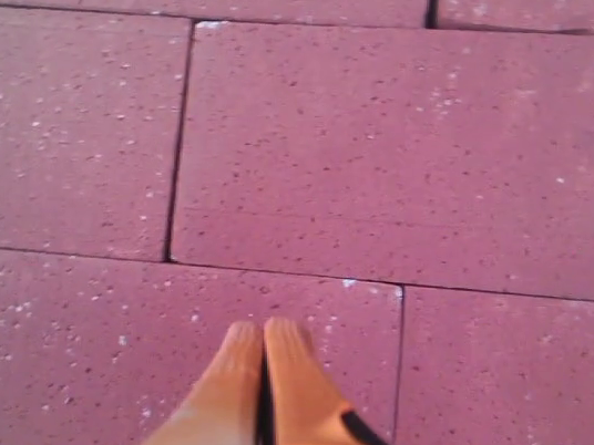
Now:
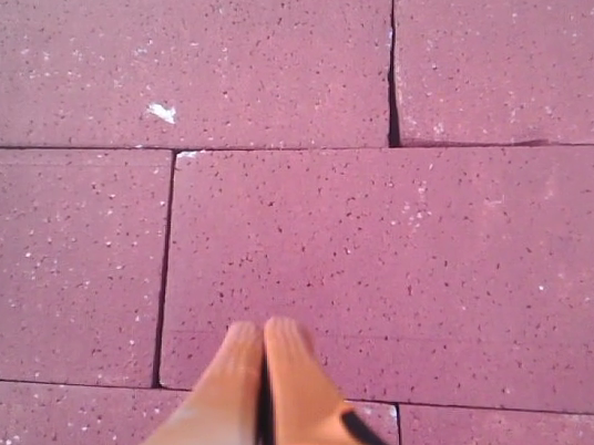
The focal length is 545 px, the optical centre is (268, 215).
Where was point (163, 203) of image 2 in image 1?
[179, 76]
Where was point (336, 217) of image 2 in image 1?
[360, 101]
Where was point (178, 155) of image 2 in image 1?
[198, 25]
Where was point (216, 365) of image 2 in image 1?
on the gripper
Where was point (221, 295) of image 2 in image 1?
[235, 175]
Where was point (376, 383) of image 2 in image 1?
[384, 265]
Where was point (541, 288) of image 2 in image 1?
[560, 180]
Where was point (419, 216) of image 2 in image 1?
[447, 103]
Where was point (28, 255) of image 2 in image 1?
[35, 124]
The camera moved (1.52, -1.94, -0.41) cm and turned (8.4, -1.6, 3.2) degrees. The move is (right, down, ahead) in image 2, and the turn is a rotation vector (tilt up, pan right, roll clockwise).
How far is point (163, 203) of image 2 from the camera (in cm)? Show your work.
Match in image 1: (179, 76)
Lens distortion: small
Without the rotation = (179, 76) rotated by (-8.4, 1.6, -3.2) degrees = (191, 164)
Shift in y = 164 - 203 = -39 px
Pixels from centre = 164 - 215 = -51 px
Depth = (focal length × move down - pixels from centre × move ahead) / shift = (545 × (-1.94) - (-51) × (-0.41)) / (-39) = (-1057.3 - 20.91) / (-39) = -1078.21 / (-39) = 27.6 cm
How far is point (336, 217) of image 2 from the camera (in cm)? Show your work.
Match in image 1: (360, 101)
Lens distortion: small
Without the rotation = (360, 101) rotated by (-8.4, 1.6, -3.2) degrees = (370, 177)
Shift in y = 177 - 217 = -40 px
Pixels from centre = 177 - 215 = -38 px
Depth = (focal length × move down - pixels from centre × move ahead) / shift = (545 × (-1.94) - (-38) × (-0.41)) / (-40) = (-1057.3 - 15.58) / (-40) = -1072.88 / (-40) = 26.8 cm
